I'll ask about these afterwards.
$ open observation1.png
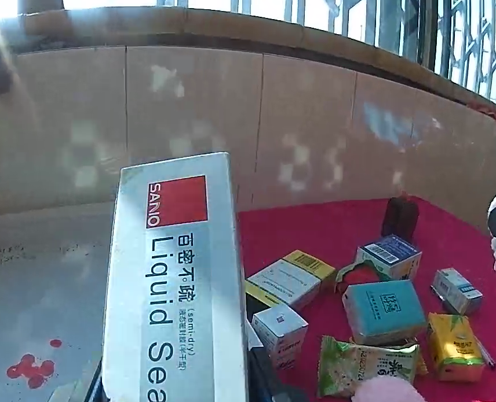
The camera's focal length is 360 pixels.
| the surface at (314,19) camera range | 79.8cm. |
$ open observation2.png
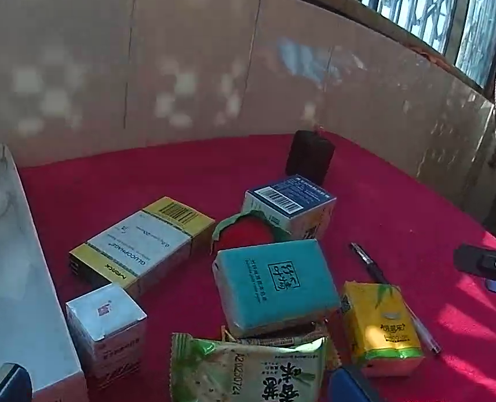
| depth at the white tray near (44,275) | 19.2cm. |
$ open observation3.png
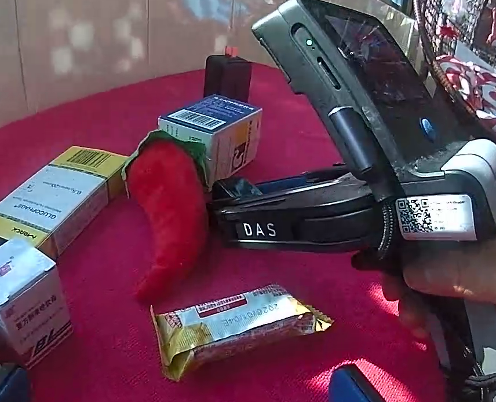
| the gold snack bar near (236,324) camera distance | 15.3cm. |
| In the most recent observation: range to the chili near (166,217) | 20.2cm. |
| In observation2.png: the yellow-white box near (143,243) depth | 26.0cm. |
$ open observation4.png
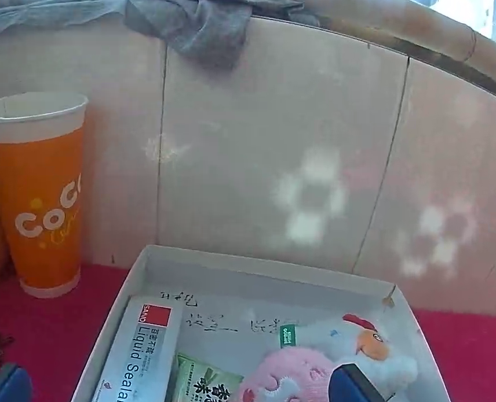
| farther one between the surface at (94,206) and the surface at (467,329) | The surface at (467,329). |
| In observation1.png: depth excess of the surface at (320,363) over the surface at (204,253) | 15.5cm. |
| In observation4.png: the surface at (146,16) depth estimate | 23.8cm. |
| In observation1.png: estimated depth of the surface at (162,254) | 10.6cm. |
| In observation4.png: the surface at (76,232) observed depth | 27.5cm. |
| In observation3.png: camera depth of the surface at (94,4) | 38.1cm. |
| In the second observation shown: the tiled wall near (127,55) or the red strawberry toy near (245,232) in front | The red strawberry toy. |
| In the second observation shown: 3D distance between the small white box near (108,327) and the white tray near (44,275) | 7.0cm. |
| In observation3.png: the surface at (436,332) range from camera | 14.7cm. |
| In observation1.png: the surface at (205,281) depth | 9.9cm. |
